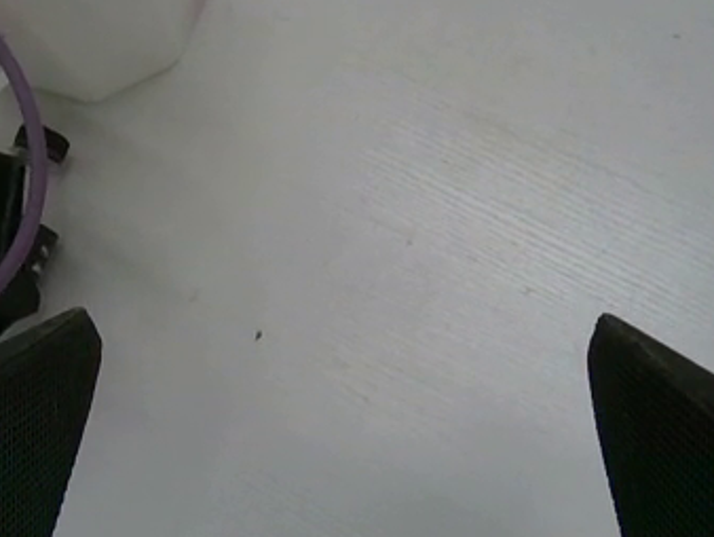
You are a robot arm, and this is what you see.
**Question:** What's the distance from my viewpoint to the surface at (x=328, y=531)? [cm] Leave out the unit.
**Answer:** 47.5

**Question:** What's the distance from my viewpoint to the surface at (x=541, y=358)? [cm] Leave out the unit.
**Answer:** 47.7

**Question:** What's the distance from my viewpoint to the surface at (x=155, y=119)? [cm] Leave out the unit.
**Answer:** 54.9

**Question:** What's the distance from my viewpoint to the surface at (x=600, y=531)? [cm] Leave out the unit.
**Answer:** 45.2

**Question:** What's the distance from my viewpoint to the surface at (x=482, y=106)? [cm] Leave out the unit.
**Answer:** 51.5

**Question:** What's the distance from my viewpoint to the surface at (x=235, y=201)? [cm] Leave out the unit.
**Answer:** 52.8

